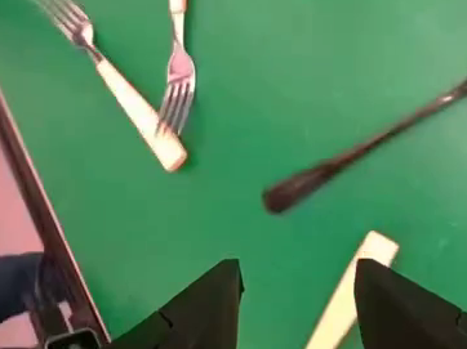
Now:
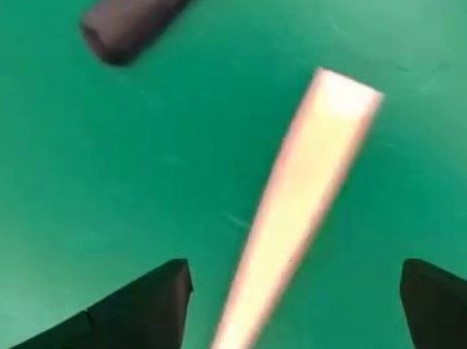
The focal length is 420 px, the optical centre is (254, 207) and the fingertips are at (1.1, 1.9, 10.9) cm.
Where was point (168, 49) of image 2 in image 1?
[301, 210]
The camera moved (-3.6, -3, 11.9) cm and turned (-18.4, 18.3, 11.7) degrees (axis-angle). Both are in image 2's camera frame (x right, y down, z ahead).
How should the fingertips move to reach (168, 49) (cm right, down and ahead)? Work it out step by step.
Same point in image 1: (301, 210)
Lens distortion: small
With the camera's turn undone = (301, 210) rotated by (18.4, -18.3, -11.7) degrees = (149, 73)
Disparity in y = 73 - 49 = 24 px
Pixels from centre = 73 - 207 = -134 px
Depth = (focal length * move down - pixels from centre * move ahead) / disparity = (420 * (-3) - (-134) * 11.9) / 24 = (-1260 - (-1594.6)) / 24 = 334.6 / 24 = 13.9 cm
Right of the camera = (x - centre x) * depth / focal length = (168 - 254) * 13.9 / 420 = -2.8 cm
Down from the camera = (y - centre y) * depth / focal length = (49 - 207) * 13.9 / 420 = -5.2 cm
Offset = (right, down, depth) - fingertips = (-2.8, -5.2, 13.9) - (1.1, 1.9, 10.9) = (-3.9, -7.1, 3.0) cm
Between the fingers? no
